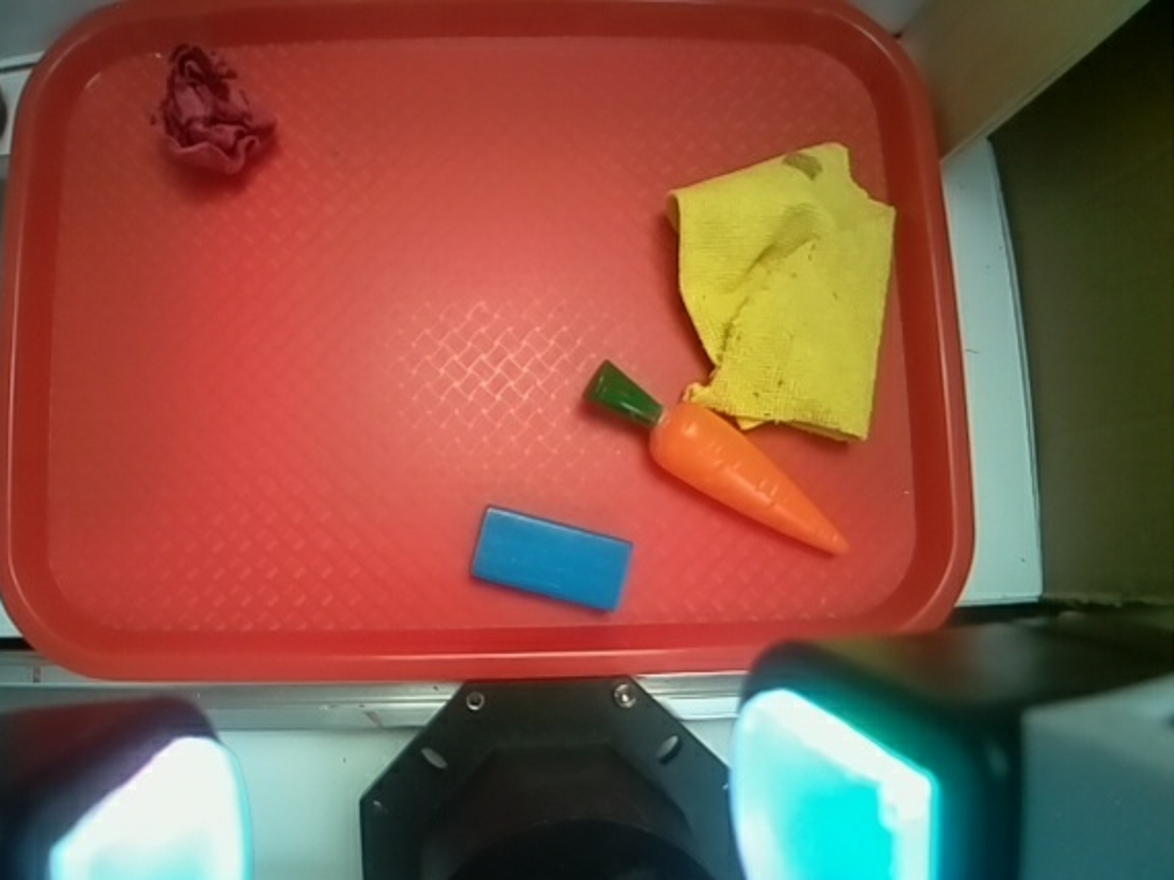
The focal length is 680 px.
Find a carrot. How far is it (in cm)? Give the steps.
Location: (735, 469)
Opposite edges: (590, 381), (842, 536)
Span in pixels = √((842 − 590)² + (536 − 381)²) = 296 px
Actual span ≈ 12.3 cm
Depth = focal length × actual span / span in pixels = 680 × 12.3 / 296 = 28.3 cm
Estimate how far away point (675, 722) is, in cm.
27.6
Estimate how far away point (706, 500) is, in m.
0.284
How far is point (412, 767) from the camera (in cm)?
27.1
